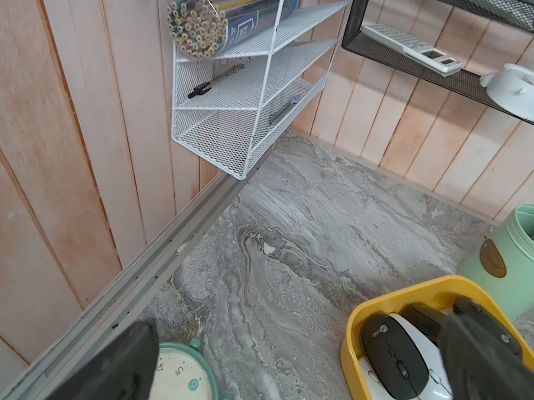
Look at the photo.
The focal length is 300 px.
Does nudging the white mouse at <437, 395> on its right side, as the camera sees it, move it farther or closer, relative to the clock?
Closer
Say the white mouse at <437, 395> is blown leftward. Does it drift toward the middle or the edge of the image?
The middle
To give the black mouse at <389, 348> more sideways clearance from the clock, which way should the black mouse at <389, 348> be slid in the image, left or right?
Right
Splitting the photo down the middle, which half would be wrong to throw away if the black mouse at <389, 348> is needed, right or left?
Right
